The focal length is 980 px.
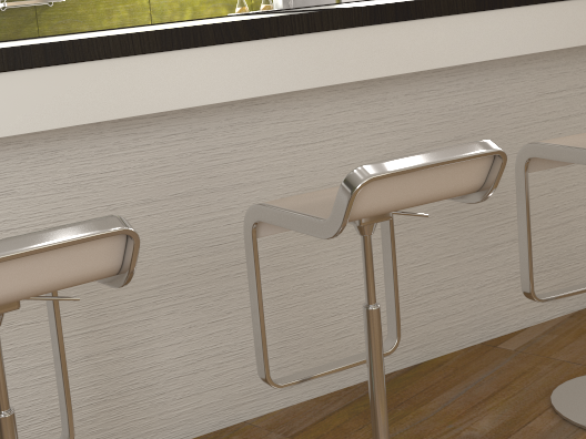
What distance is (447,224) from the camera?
10.4ft

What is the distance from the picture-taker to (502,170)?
2.08 m

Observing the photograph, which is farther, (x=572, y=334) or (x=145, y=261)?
(x=572, y=334)

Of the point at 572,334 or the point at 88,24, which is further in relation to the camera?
the point at 88,24

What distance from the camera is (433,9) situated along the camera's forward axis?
2737 mm

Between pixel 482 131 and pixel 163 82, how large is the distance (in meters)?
1.26

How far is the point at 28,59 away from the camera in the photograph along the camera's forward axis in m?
2.12

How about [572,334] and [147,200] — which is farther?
[572,334]

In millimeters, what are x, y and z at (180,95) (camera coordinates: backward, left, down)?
(-2349, 271, -298)

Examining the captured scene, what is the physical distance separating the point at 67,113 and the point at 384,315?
1297mm

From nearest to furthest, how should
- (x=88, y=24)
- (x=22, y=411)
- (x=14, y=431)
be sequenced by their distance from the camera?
(x=14, y=431), (x=22, y=411), (x=88, y=24)

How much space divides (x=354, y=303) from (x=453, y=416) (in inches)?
17.2

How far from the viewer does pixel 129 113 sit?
2.28 m

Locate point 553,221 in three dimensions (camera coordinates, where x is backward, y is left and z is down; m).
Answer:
(-3.43, -0.87, 0.00)

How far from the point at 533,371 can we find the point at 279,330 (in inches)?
31.1

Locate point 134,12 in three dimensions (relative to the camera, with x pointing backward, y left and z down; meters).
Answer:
(-4.18, 0.68, -0.90)

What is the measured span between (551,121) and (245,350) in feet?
4.35

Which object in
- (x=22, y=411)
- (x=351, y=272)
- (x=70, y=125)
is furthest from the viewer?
(x=351, y=272)

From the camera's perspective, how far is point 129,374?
2.61m

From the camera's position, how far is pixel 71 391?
2529 millimetres

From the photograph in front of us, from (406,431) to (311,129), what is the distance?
87 centimetres

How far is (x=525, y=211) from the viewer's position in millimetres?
2715

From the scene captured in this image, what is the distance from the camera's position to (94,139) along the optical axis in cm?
246
